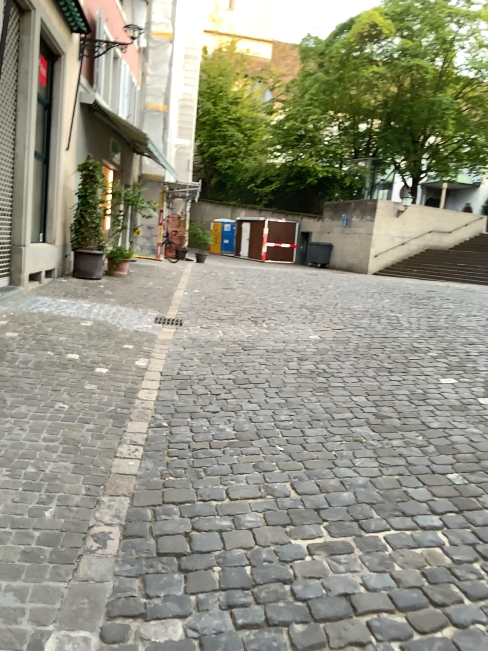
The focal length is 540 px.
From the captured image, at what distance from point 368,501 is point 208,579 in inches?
40.8

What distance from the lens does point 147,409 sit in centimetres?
394

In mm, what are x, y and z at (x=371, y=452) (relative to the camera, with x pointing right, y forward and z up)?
(804, 3445, -823)

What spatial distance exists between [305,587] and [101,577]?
82 centimetres

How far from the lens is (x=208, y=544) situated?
2.44m

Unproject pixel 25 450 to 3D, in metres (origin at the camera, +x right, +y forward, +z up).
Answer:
(-1.26, 3.10, -0.73)

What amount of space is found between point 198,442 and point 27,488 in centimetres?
110

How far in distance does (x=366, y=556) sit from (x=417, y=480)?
0.85 m

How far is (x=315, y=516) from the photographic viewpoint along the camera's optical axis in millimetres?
2697

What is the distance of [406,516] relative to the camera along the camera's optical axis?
273 cm

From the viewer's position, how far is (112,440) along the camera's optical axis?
11.1 feet

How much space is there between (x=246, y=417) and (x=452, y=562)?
72.9 inches

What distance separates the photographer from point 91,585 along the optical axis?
2.13 meters

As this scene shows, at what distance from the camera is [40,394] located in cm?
394

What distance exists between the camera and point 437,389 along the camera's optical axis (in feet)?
15.8

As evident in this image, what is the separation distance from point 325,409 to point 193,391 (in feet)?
3.56

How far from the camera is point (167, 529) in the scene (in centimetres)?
254

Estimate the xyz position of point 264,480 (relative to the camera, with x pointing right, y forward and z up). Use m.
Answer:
(0.11, 3.04, -0.88)
